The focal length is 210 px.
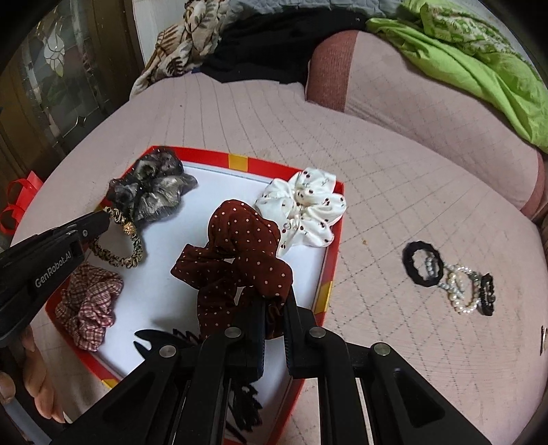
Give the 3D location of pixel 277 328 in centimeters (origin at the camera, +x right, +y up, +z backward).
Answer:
(0.3, -4.9, -10.5)

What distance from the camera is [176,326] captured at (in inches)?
6.09

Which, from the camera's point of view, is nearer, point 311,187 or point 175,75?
point 311,187

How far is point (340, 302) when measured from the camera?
176 millimetres

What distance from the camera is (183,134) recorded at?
31.3cm

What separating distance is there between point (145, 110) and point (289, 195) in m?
0.481

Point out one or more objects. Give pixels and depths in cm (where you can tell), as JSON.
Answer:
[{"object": "dark red polka-dot scrunchie", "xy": [236, 259], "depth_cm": 11.8}, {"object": "pearl bracelet", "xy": [451, 280]}, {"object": "bolster", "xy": [411, 102], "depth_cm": 30.6}, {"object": "white dotted scrunchie", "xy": [304, 211], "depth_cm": 17.9}, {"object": "red plaid scrunchie", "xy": [89, 304]}, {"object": "leopard-print hair tie", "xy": [120, 248]}]

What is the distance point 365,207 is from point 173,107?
17.46 inches

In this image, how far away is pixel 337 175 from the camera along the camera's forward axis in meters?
0.260

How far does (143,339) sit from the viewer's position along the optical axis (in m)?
0.119

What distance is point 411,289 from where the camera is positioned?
0.592 feet

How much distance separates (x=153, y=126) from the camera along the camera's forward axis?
1.104ft

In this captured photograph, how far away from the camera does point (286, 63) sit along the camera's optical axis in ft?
1.321

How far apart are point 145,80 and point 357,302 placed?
85.9cm

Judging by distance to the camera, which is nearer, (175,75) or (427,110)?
(427,110)

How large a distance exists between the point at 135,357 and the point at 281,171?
24.2 cm

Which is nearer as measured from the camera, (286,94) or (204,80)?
(286,94)

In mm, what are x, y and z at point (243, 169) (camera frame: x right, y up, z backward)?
(-33, 80, -240)
